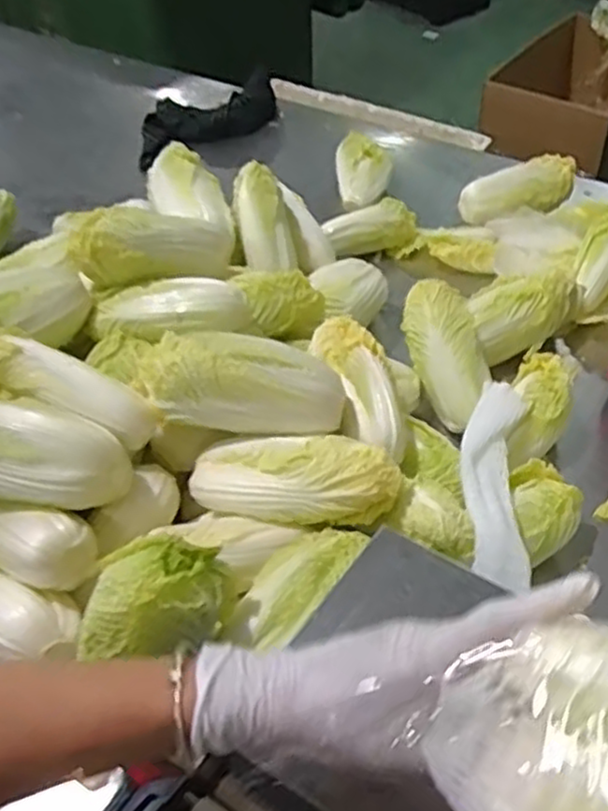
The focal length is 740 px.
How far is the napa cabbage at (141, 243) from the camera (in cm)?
70.8
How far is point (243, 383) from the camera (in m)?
0.566
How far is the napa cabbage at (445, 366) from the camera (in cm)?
74.3
